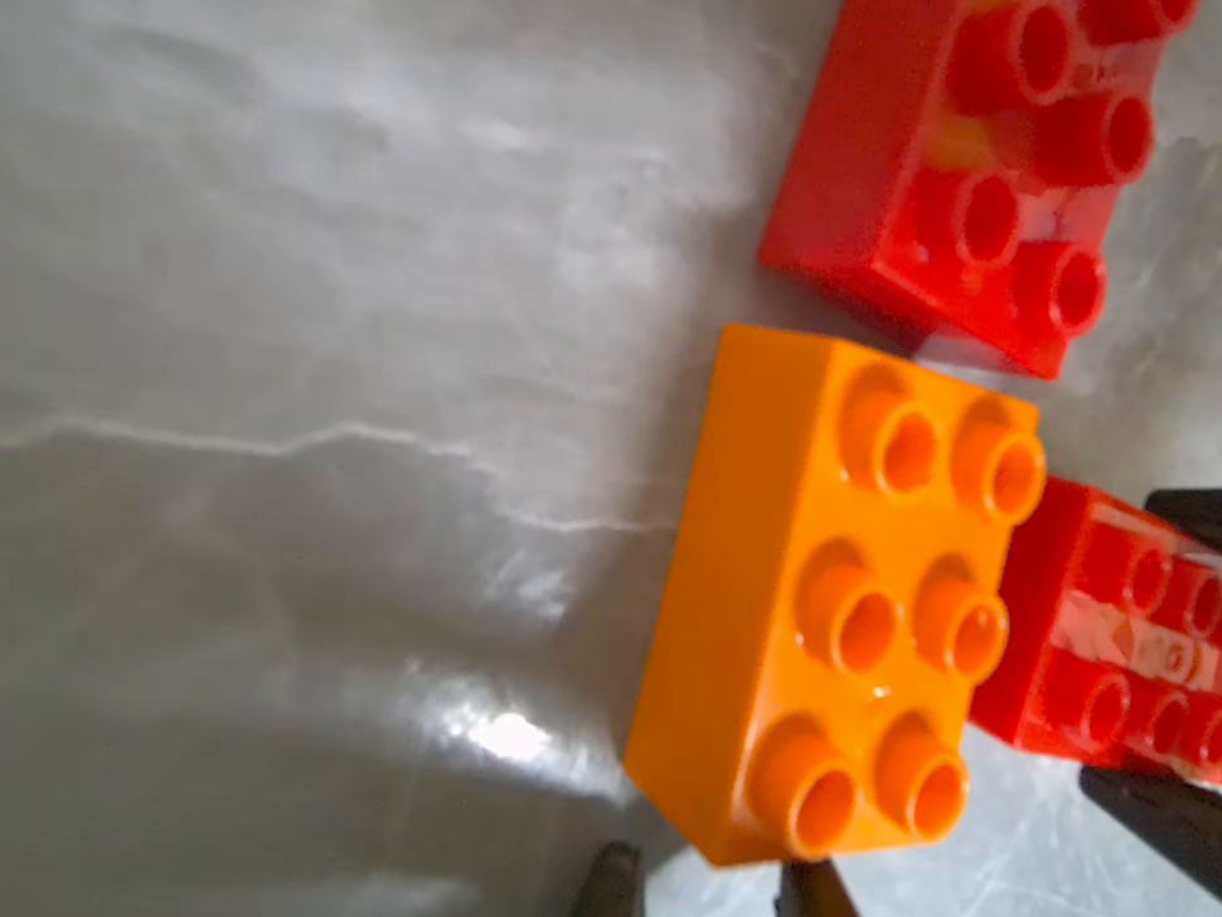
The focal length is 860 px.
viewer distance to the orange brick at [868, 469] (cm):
8
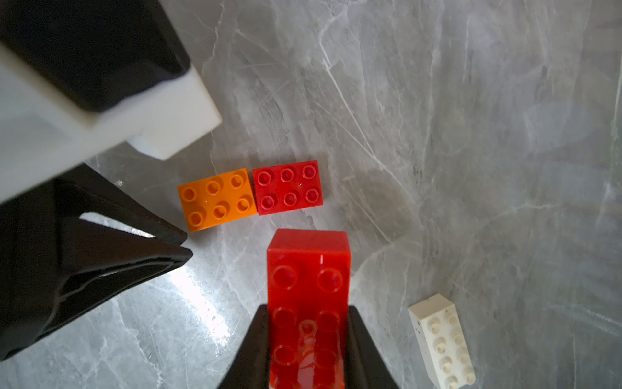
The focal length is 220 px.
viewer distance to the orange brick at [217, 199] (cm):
15
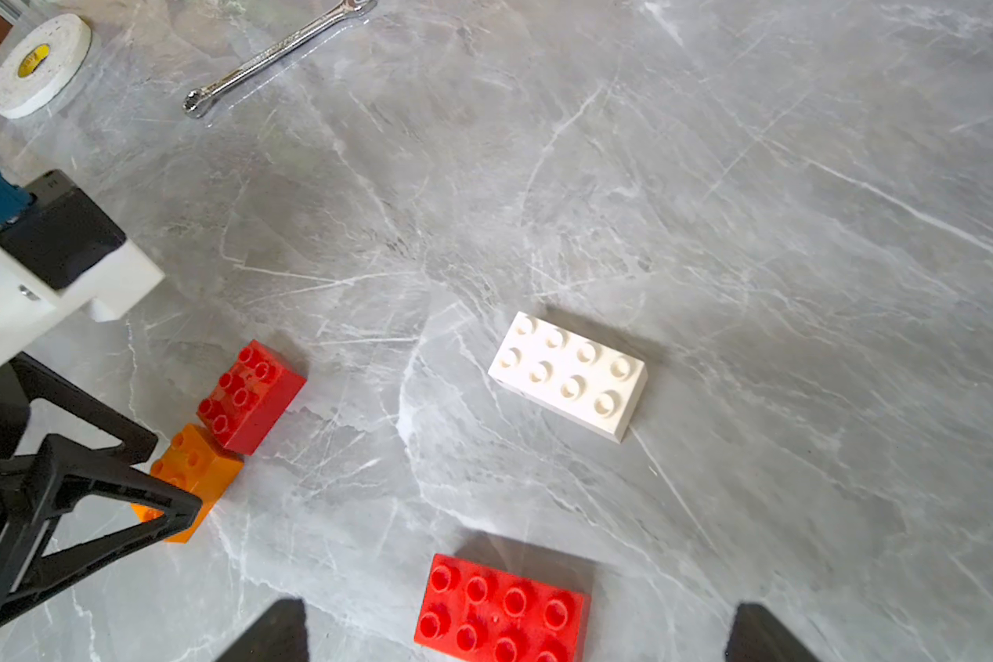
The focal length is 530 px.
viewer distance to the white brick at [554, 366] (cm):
23
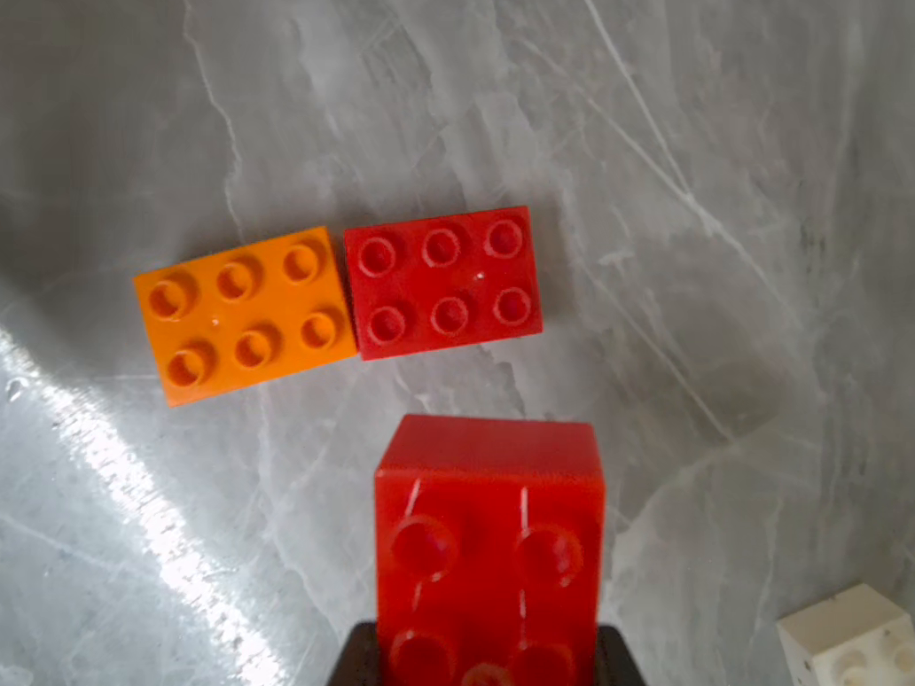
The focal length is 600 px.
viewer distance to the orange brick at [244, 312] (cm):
15
